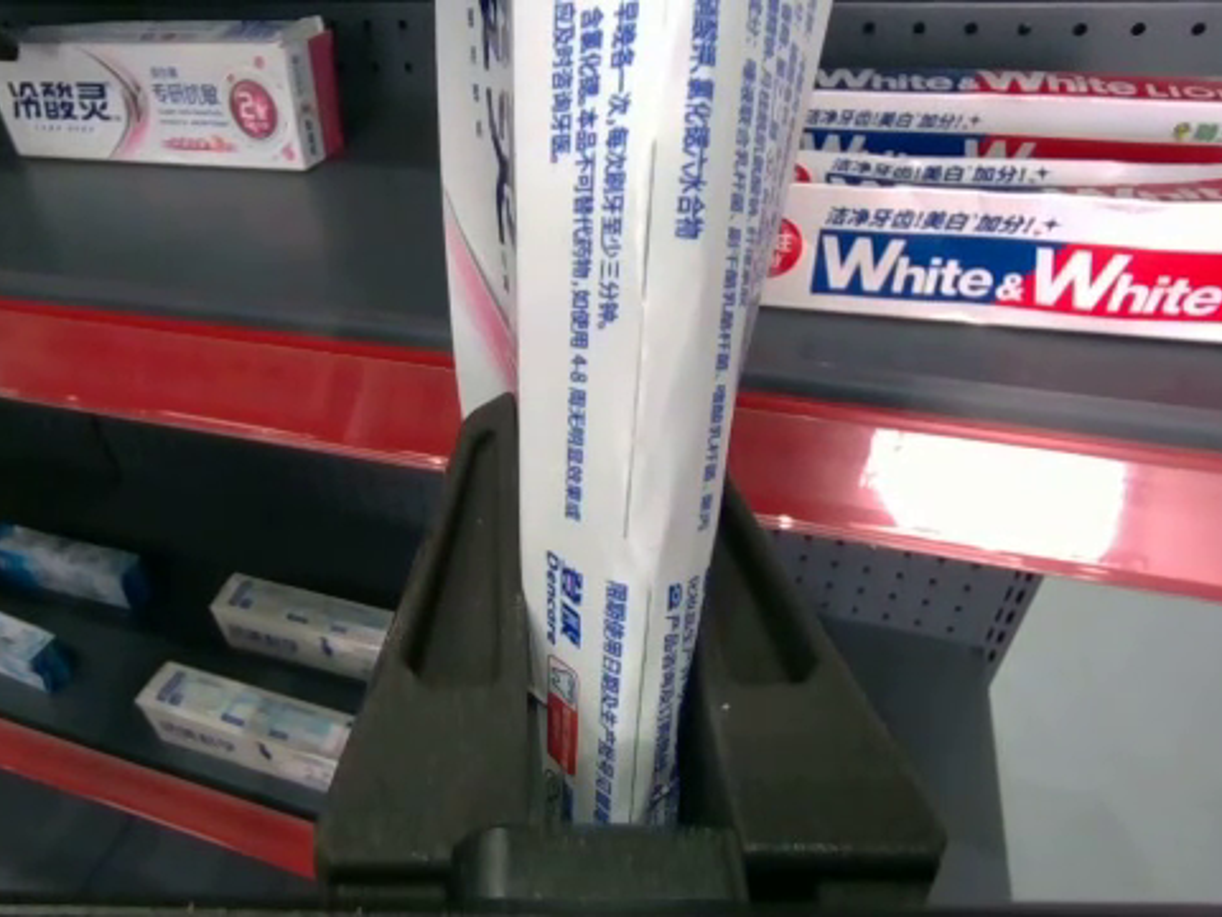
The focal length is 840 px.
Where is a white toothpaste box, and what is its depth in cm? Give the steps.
Pixel: (299, 625)
Opposite edges: (289, 659), (306, 592)
Size in the image = sqrt((306 - 289)^2 + (659 - 592)^2) = 69 px
Real size ≈ 5.9 cm
Depth = focal length * real size / size in the image = 840 * 5.9 / 69 = 71.8 cm
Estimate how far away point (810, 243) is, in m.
0.270
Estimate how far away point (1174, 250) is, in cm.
23.9
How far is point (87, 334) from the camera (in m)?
0.340
